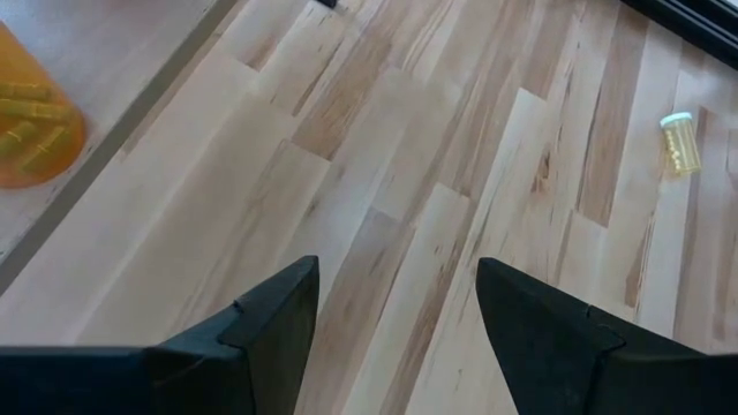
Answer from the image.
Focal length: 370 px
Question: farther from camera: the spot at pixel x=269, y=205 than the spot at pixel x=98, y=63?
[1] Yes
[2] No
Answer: 1

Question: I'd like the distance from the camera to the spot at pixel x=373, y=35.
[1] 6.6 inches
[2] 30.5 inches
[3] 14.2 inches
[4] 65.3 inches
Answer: 3

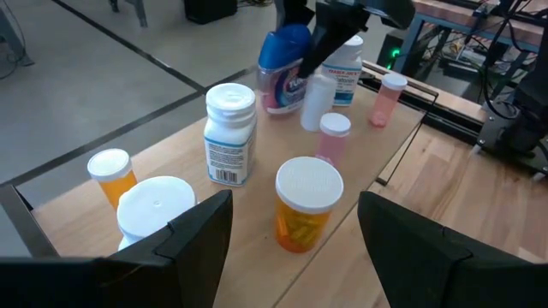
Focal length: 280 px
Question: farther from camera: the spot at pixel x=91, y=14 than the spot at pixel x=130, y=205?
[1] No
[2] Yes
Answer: 2

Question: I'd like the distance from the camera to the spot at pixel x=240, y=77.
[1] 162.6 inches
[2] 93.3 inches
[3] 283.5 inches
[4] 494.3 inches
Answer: 2

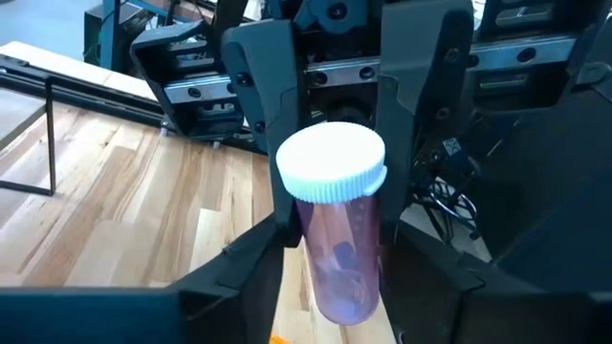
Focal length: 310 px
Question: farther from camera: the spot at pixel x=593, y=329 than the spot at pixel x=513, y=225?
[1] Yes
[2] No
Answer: 2

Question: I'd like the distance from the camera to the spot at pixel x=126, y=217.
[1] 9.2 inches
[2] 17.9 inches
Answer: 2

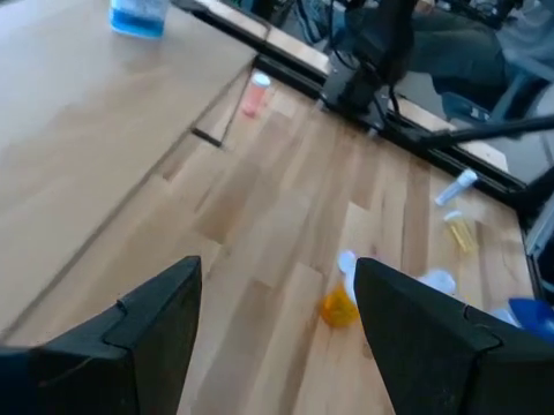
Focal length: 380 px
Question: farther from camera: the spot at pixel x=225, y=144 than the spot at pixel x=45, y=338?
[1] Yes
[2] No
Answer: 1

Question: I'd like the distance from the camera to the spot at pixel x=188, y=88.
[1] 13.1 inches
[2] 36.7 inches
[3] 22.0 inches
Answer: 1

